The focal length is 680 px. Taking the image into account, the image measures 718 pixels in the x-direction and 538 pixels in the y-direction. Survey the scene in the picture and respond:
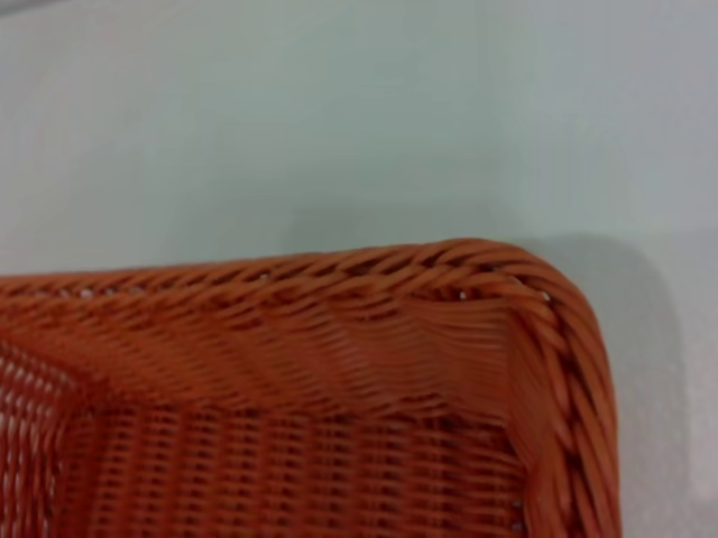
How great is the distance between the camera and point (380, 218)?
30.8 cm

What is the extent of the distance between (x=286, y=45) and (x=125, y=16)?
0.408ft

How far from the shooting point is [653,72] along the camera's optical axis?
28.1 cm

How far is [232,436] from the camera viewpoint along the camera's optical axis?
0.283 m

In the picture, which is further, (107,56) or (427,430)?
(107,56)

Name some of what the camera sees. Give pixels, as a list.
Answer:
- orange basket [337, 392]

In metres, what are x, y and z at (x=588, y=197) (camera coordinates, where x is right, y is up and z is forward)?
(0.089, 0.029, 0.274)

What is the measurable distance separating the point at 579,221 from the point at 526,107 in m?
0.062

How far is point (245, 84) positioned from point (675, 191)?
229 mm

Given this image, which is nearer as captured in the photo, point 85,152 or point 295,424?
point 295,424

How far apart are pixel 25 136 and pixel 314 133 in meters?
0.201

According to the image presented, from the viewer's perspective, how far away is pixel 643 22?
0.948 ft

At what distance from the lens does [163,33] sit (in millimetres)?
412

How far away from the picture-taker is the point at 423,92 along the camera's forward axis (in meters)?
0.326

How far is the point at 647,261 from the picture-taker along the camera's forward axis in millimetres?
257

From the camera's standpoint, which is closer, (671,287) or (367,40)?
(671,287)

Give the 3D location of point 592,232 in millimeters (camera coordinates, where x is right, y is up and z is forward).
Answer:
(89, 15, 268)

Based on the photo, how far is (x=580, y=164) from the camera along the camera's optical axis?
279 mm
